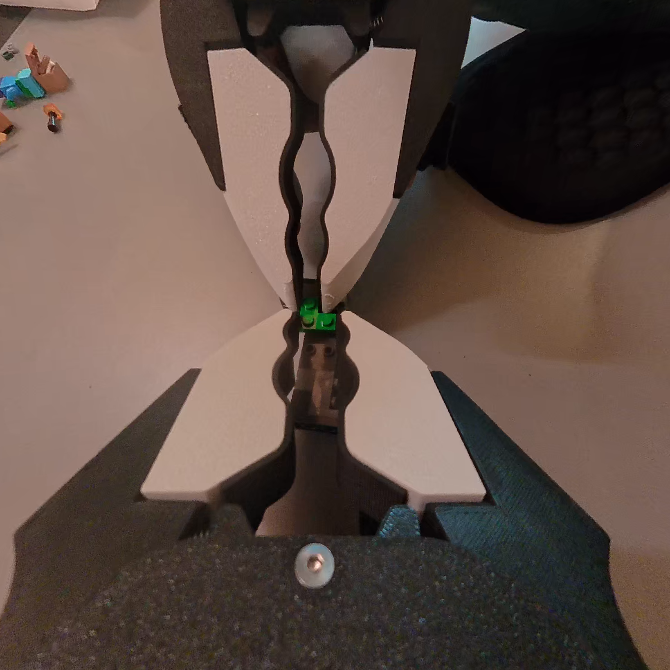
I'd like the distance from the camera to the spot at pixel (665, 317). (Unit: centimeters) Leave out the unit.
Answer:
15.8
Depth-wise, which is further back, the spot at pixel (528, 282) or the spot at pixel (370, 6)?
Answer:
spot at pixel (528, 282)
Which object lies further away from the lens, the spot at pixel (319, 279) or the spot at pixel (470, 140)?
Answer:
spot at pixel (470, 140)
